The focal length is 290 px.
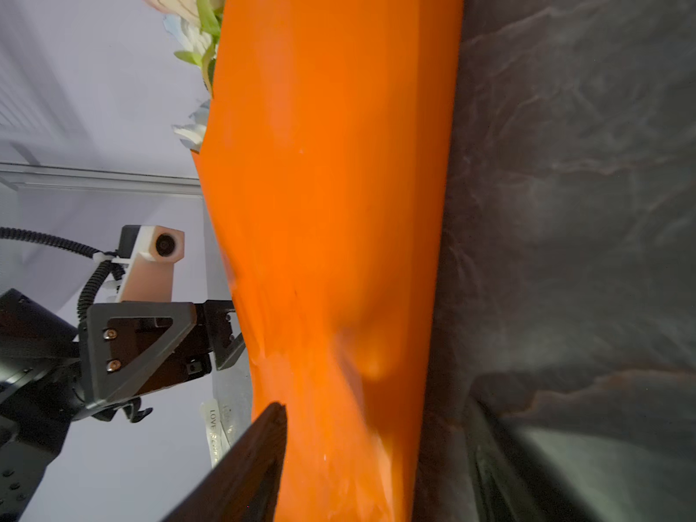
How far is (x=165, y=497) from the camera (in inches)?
29.00

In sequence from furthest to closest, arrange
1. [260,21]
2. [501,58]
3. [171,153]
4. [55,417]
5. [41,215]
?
[41,215], [171,153], [55,417], [260,21], [501,58]

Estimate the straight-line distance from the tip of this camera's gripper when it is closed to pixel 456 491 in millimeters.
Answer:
45

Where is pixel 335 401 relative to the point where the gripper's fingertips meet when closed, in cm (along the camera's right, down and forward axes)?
(-1.2, -0.1, 1.0)

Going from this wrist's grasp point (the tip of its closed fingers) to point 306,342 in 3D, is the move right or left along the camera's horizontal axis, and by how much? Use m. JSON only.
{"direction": "left", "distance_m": 0.024}

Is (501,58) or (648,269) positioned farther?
(501,58)

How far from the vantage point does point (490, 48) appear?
0.269 ft

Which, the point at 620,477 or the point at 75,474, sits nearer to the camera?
the point at 620,477

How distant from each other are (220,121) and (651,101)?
0.550ft

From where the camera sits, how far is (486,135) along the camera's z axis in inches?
3.38

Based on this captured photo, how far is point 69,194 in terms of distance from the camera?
0.643 metres

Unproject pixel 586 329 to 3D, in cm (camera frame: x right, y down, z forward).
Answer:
(5.8, 1.6, 6.7)

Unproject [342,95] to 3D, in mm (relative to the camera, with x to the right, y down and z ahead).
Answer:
(-1, -43, 81)

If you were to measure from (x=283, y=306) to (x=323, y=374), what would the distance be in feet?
0.114

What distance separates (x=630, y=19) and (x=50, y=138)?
665 millimetres

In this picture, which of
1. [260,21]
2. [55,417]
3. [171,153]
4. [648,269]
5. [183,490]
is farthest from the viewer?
[183,490]

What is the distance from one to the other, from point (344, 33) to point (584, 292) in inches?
3.41

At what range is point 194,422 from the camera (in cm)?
75.8

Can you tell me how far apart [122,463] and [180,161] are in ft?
2.033

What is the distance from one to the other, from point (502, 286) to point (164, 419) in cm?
86.1

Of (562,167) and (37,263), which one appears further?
(37,263)

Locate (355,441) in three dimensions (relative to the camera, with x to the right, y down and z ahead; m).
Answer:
(0.003, 0.056, 0.100)

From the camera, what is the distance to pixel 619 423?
0.062 metres

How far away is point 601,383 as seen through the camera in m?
0.065

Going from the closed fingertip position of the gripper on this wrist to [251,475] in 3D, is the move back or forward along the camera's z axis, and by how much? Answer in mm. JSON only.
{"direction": "back", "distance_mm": 20}

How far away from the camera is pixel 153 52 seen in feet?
0.918

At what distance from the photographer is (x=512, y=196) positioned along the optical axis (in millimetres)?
80
